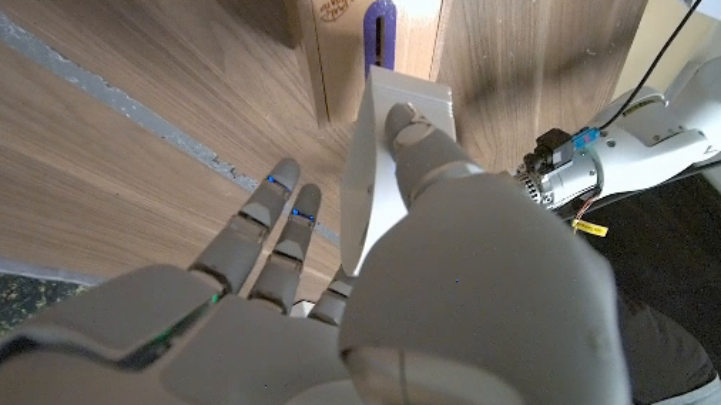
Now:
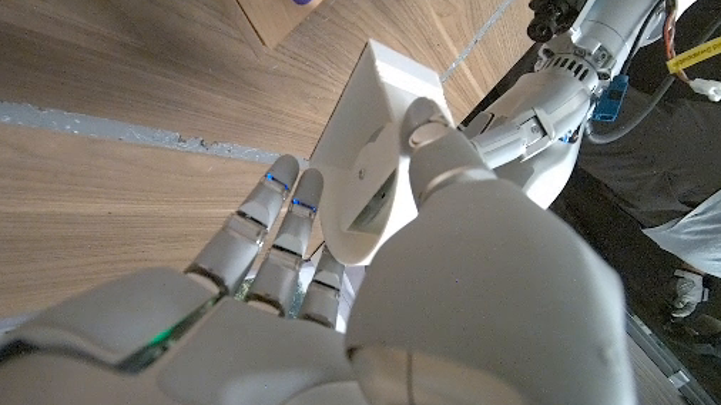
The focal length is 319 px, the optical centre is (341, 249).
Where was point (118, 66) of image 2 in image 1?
[194, 82]
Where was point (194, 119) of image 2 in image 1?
[235, 148]
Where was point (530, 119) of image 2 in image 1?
moved
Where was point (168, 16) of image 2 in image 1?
[255, 64]
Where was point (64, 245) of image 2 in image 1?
[57, 205]
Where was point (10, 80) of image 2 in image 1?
[96, 53]
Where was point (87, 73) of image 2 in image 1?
[165, 76]
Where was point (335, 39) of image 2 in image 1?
hidden
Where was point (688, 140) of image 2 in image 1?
[642, 341]
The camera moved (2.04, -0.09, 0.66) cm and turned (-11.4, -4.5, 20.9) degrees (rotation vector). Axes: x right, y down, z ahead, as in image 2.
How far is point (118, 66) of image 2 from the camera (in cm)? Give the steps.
Match in image 1: (194, 82)
Lens distortion: small, but non-square pixels can throw off triangulation
Estimated depth ≈ 24.9 cm
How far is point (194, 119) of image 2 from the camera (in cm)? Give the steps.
Match in image 1: (235, 148)
Lens distortion: small, but non-square pixels can throw off triangulation
Estimated depth ≈ 32.4 cm
